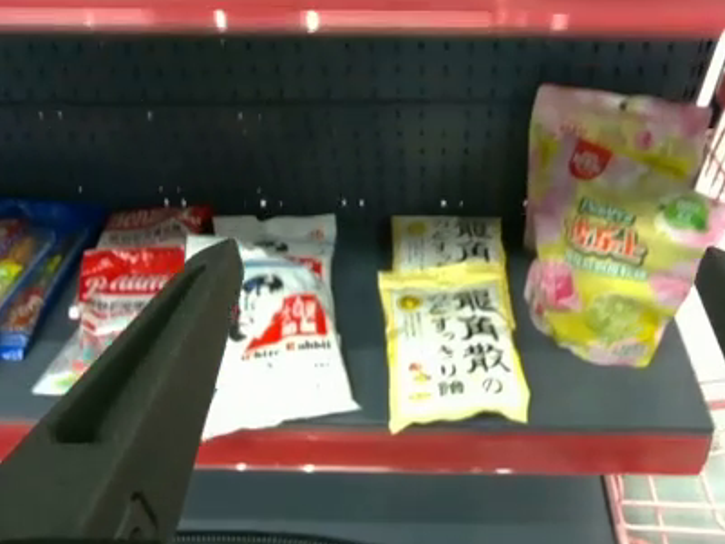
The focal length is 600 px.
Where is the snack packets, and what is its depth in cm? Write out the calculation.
Location: (452, 338)
Opposite edges: (387, 350), (510, 341)
Apparent size = √((510 − 387)² + (350 − 341)²) = 123 px
Real size ≈ 10.1 cm
Depth = focal length × real size ÷ apparent size = 600 × 10.1 ÷ 123 = 49.3 cm
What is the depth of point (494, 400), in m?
0.46
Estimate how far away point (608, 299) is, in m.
0.47
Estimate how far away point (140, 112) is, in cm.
53.1
